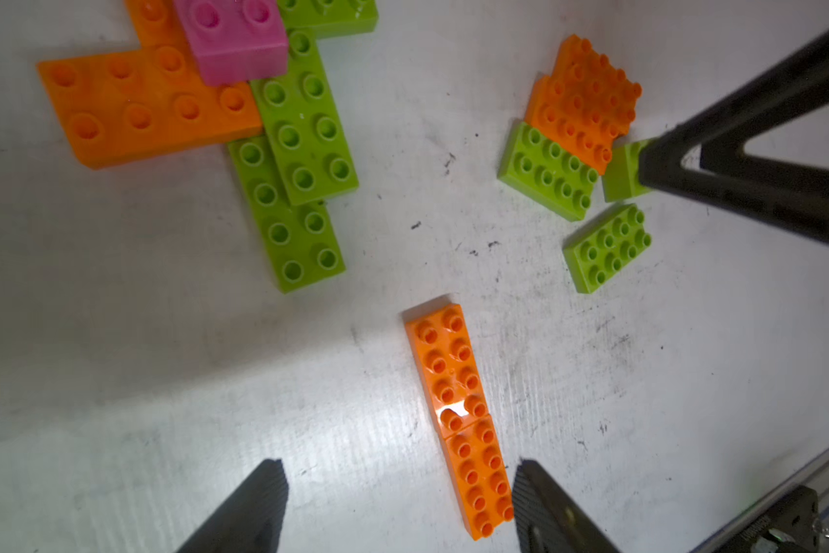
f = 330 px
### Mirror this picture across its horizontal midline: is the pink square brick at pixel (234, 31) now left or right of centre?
Left.

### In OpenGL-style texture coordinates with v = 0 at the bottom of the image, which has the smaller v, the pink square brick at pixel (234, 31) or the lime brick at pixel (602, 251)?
The lime brick.

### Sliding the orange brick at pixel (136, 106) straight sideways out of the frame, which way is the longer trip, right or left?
Right.

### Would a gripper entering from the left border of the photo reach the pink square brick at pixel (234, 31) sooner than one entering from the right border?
Yes.

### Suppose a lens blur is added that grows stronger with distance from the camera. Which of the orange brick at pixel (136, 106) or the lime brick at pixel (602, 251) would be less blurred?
The orange brick.

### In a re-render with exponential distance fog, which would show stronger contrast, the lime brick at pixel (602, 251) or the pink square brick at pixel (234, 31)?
The pink square brick.

